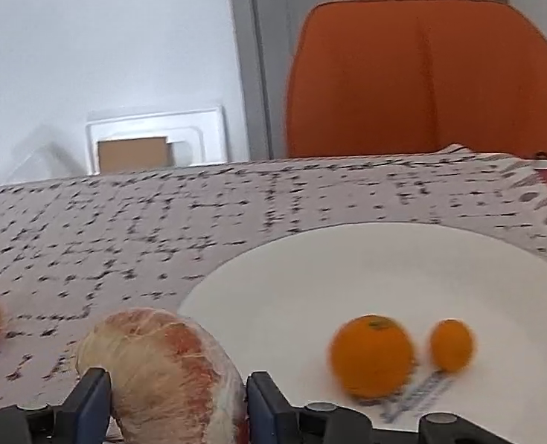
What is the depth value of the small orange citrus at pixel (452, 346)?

Approx. 0.25 meters.

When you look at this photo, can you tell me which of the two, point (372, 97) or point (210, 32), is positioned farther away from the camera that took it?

Point (210, 32).

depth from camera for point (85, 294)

Approx. 0.35 meters.

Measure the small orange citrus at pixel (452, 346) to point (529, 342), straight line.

Approx. 0.04 meters.

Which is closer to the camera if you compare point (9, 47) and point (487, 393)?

Point (487, 393).

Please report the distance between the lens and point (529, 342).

Approx. 0.25 meters.

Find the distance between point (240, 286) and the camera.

Approx. 0.29 meters.

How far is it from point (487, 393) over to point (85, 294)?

Approx. 0.25 meters.

